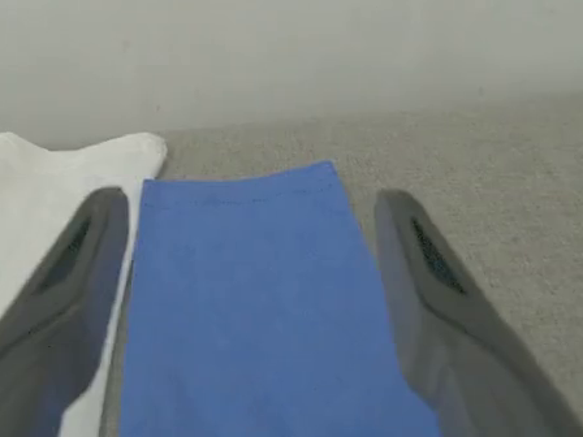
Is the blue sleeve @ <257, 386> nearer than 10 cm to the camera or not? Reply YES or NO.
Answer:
NO
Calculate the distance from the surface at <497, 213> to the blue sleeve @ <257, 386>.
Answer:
160 mm
